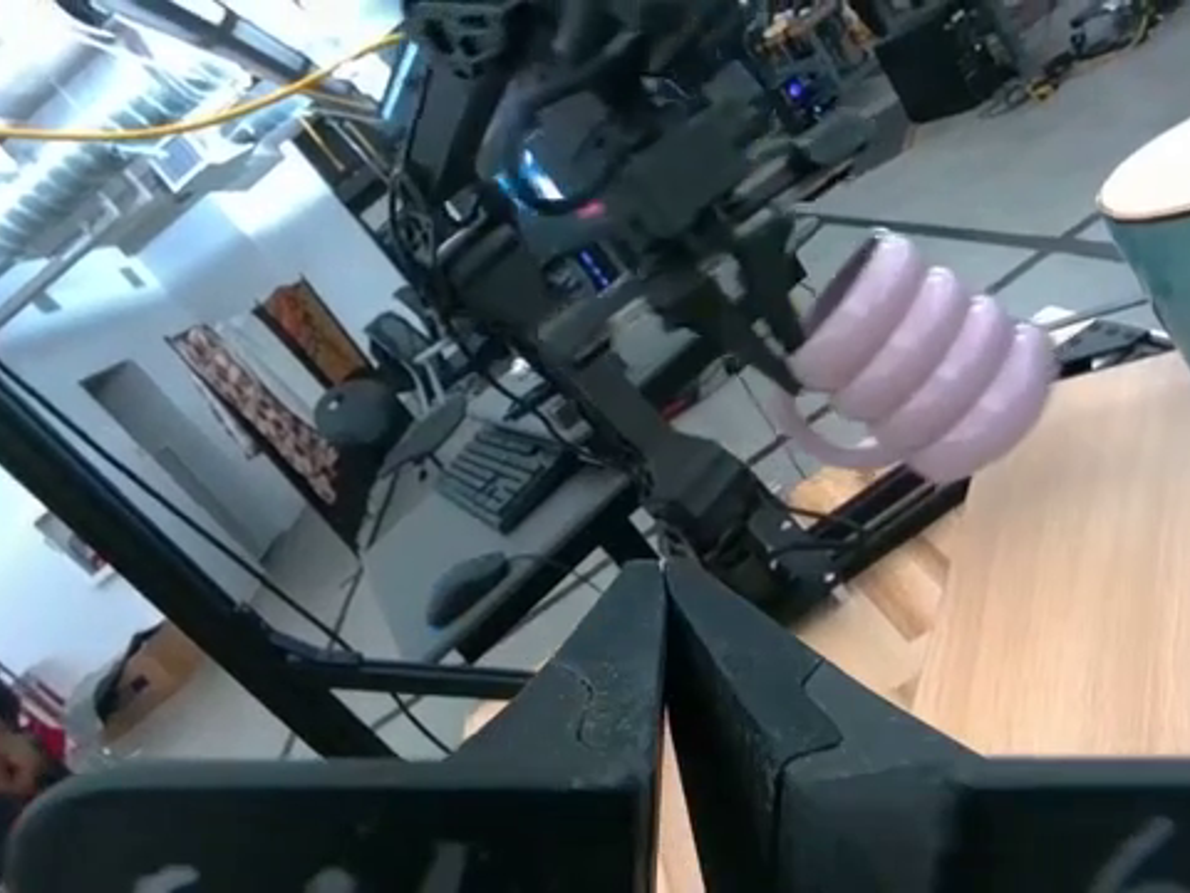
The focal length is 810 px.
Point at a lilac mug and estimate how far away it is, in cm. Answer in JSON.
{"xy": [925, 365], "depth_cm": 36.3}
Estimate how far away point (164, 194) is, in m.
4.867
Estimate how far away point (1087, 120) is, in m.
3.276
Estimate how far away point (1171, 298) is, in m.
0.336
